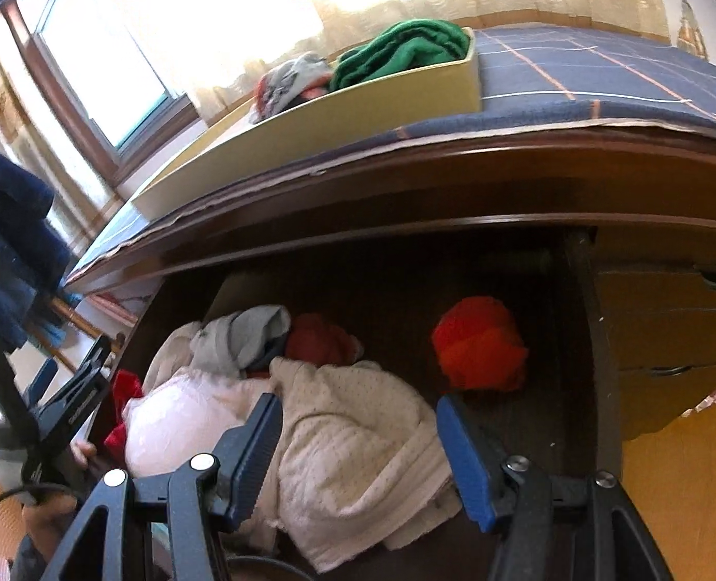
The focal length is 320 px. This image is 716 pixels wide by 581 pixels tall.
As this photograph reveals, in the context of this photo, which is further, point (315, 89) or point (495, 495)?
point (315, 89)

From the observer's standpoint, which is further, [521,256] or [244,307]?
[244,307]

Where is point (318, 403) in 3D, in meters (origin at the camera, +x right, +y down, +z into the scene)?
(-0.023, 0.067, 0.178)

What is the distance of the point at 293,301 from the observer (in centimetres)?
32.8

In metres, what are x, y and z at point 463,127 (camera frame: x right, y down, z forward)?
(0.046, -0.073, 0.122)

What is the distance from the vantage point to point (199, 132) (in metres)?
0.819

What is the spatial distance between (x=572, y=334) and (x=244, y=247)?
23.3cm

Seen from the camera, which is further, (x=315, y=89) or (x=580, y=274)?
(x=315, y=89)

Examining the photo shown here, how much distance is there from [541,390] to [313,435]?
5.91 inches

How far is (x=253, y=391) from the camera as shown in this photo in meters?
0.191

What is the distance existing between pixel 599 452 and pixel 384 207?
0.513 feet

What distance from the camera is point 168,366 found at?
0.267 meters

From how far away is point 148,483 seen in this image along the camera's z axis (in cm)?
6.0

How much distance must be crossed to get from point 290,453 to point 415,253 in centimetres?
21.8

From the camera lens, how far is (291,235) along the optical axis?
204mm

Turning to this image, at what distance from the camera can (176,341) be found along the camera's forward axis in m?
0.275

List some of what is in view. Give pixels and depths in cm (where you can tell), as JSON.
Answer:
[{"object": "pale pink lace bra", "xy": [184, 421]}, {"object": "cream dotted garment", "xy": [355, 442], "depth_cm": 15.9}, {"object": "open drawer", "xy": [606, 375], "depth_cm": 10.5}, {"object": "yellow tray", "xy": [355, 111], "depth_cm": 13.6}]

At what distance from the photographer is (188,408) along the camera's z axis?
6.80 inches
